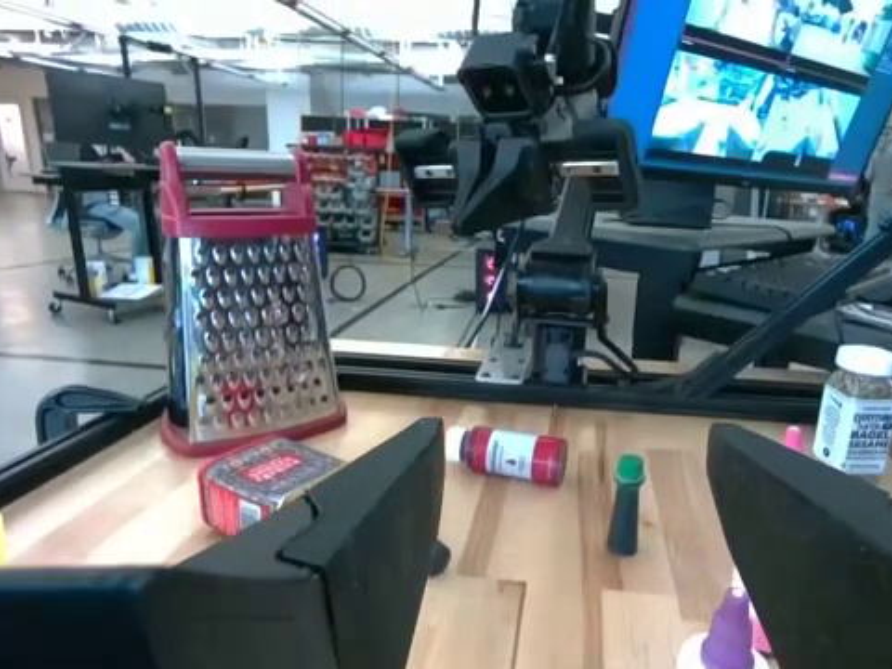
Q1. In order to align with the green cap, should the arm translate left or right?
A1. right

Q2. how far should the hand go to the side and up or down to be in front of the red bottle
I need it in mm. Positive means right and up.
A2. (-34, -186)

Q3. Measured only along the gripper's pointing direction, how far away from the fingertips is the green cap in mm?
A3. 228

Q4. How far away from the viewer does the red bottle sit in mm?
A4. 466

